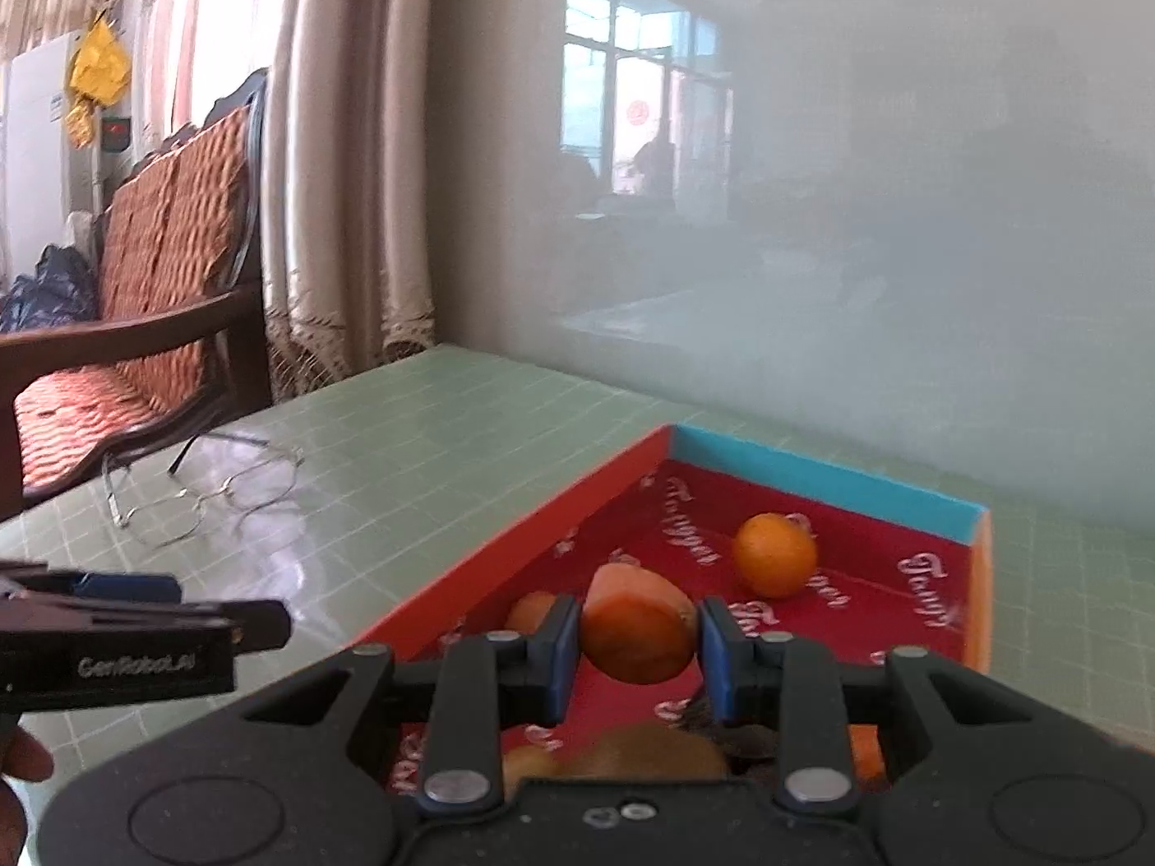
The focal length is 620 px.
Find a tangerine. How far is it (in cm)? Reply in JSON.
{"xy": [775, 555], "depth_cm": 26.3}
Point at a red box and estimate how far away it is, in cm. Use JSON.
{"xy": [523, 544], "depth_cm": 22.6}
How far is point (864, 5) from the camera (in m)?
0.34
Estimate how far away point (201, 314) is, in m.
0.59
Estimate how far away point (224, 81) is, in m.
1.06
